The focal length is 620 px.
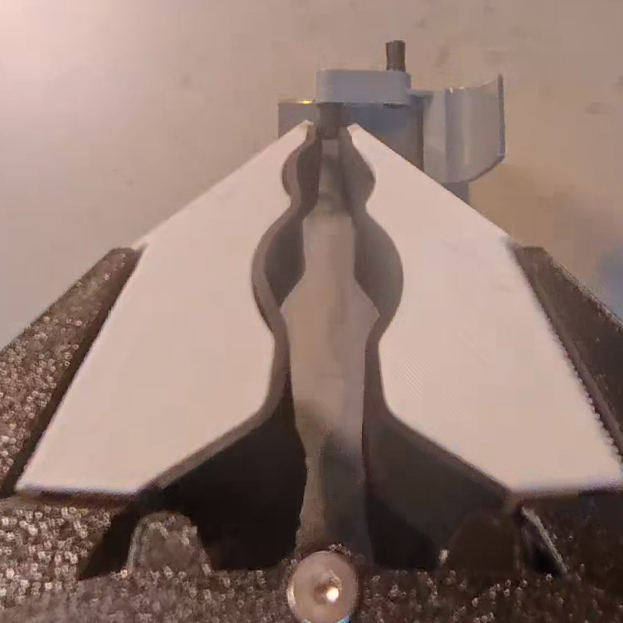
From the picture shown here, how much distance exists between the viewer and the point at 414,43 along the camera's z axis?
159mm

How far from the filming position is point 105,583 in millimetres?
60

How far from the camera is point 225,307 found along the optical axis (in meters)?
0.088

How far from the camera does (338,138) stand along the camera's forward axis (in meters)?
0.143

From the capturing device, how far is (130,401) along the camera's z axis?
77 millimetres

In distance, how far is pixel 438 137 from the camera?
14.0cm
